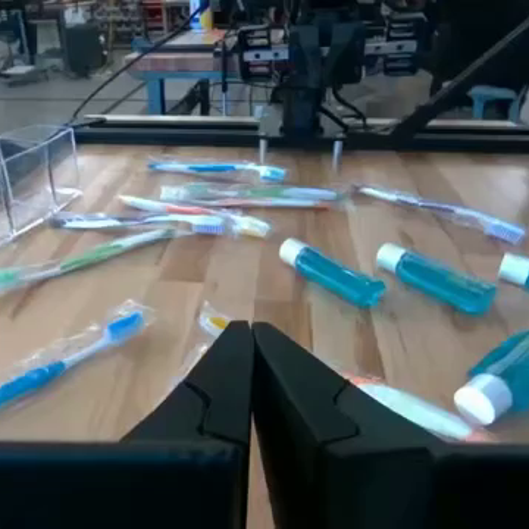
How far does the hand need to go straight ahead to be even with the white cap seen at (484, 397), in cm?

Close to 12.3 cm.

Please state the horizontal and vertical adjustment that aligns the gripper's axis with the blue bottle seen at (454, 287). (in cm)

You'd move 17.6 cm right and 7.8 cm down.

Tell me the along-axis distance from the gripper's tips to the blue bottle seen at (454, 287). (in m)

Close to 0.232 m.

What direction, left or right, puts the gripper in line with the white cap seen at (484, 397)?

Right, as far as I can tell.

